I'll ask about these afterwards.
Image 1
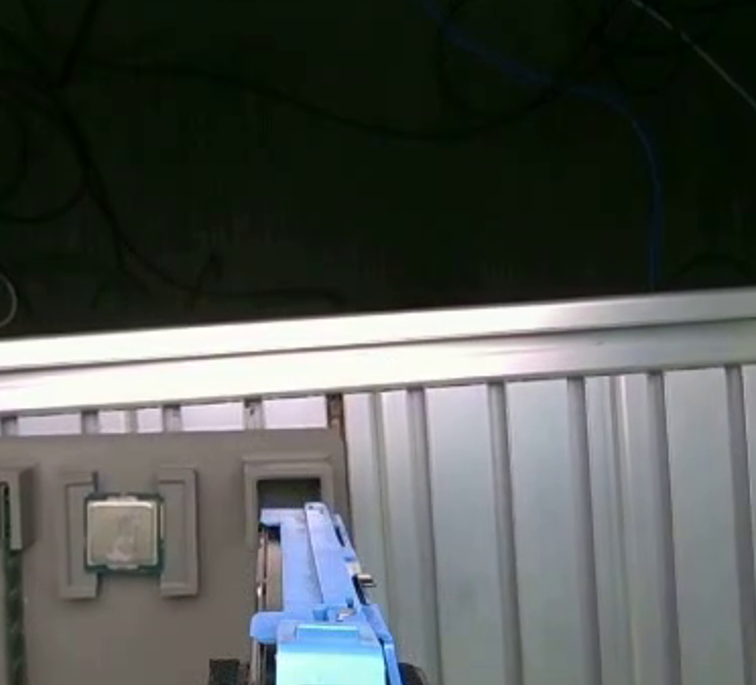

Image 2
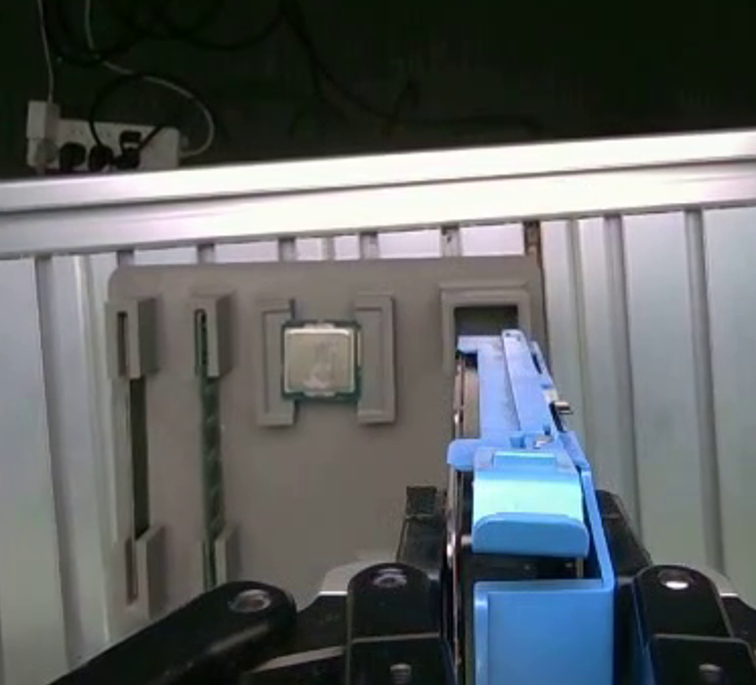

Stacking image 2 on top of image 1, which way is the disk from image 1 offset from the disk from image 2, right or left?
left

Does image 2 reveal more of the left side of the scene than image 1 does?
yes

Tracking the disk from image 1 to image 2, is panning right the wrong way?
no

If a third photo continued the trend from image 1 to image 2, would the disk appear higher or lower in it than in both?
higher

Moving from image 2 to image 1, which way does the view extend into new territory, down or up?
up

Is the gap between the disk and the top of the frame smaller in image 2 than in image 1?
yes

